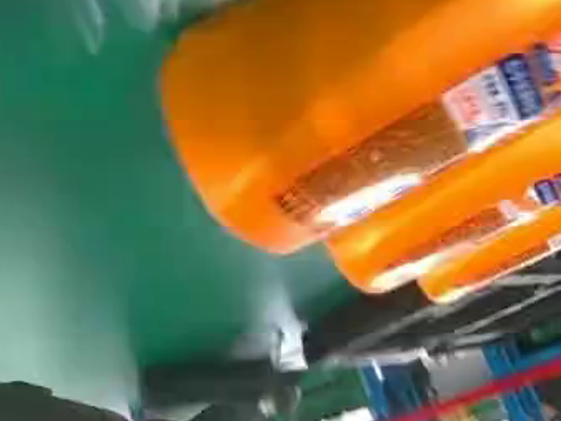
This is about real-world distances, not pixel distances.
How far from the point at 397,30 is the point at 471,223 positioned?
0.15 meters

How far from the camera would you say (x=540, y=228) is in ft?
1.38

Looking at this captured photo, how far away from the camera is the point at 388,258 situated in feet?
1.15

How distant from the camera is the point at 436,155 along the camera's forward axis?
0.24 metres

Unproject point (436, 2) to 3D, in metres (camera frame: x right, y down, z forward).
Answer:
(0.045, -0.059, 0.209)

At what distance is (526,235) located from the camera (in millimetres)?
421

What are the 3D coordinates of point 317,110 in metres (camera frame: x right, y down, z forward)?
(0.012, -0.031, 0.228)

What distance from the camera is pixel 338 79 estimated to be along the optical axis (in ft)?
0.73

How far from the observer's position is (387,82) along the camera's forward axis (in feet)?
0.72

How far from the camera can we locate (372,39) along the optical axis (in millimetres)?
218

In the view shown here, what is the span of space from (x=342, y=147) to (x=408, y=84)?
0.097 feet

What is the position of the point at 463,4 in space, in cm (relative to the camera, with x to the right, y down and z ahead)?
(5.2, -5.8, 20.7)

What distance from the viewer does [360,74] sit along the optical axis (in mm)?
221

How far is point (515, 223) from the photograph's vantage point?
0.36 m
